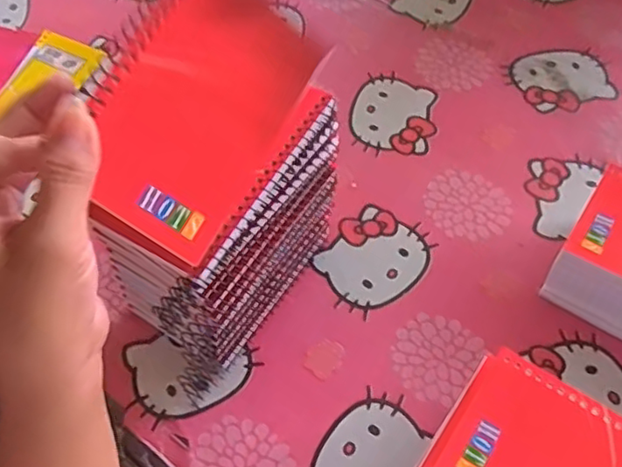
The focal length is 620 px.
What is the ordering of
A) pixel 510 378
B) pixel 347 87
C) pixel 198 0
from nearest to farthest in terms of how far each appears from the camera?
pixel 198 0, pixel 510 378, pixel 347 87

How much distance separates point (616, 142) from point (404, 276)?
0.720 feet

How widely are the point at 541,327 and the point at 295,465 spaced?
7.65 inches

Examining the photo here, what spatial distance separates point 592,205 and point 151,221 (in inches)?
11.48

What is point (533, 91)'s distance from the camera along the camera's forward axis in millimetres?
545

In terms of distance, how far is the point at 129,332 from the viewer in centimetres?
43.1

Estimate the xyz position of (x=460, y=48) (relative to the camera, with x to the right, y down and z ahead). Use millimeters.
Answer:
(136, -168, 573)

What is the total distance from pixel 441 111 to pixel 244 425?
30.9 cm

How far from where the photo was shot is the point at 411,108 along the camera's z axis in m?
0.539

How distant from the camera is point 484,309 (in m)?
0.440

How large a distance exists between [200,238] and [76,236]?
6.3cm

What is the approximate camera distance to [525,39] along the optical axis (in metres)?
0.580

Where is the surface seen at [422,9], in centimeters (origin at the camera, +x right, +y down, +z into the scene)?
(10.7, -21.5, 60.5)

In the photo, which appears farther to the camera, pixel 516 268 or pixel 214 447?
pixel 516 268

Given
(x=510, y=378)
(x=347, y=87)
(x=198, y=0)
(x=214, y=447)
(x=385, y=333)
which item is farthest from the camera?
(x=347, y=87)

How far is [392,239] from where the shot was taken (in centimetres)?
47.2

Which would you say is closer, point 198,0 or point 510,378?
point 198,0

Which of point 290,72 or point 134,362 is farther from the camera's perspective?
point 134,362

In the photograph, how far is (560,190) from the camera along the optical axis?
491mm

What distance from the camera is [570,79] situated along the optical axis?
551 millimetres

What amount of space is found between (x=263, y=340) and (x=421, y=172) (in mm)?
190

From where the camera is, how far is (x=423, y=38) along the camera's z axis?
58.0 cm

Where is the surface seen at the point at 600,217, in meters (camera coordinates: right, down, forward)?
(0.189, -0.010, 0.407)
